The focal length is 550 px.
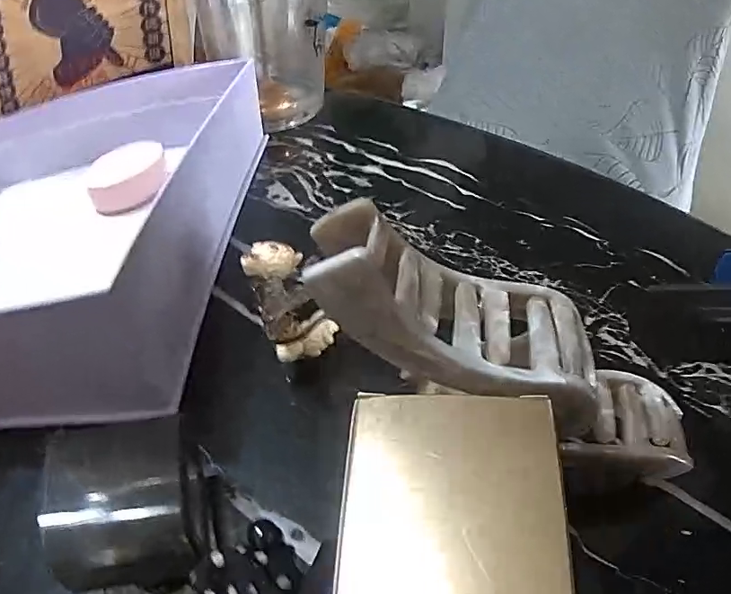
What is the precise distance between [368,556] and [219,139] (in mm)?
213

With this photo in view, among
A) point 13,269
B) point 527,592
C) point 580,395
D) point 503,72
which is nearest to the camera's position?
point 527,592

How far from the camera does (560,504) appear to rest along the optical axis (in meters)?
0.09

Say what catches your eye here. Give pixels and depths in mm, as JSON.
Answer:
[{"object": "small dark cup", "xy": [117, 516], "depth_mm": 120}, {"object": "dotted black clip", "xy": [242, 588], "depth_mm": 112}, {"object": "small figurine clip", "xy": [287, 309], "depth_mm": 189}, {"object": "pink round case", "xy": [130, 174], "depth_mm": 279}, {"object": "black marble table", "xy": [673, 237], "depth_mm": 253}, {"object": "open lavender box", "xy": [0, 381], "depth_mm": 171}]

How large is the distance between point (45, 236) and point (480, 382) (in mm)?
278

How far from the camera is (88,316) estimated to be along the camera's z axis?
0.15 metres

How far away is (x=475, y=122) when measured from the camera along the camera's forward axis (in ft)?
2.68

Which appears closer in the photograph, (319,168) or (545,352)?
(545,352)

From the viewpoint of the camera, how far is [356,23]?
1.94 metres

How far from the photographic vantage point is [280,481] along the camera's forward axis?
6.41 inches

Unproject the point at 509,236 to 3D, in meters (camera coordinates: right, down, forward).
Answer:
(0.066, -0.029, 0.252)

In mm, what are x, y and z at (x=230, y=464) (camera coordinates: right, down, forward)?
(-45, 52, 169)

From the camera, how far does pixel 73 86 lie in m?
0.34

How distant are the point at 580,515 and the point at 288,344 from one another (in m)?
0.11

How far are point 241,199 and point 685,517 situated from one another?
250mm

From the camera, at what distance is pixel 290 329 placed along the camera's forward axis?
18.8 centimetres

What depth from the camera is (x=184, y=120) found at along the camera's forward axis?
33.3 centimetres

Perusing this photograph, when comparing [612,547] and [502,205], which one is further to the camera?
[502,205]
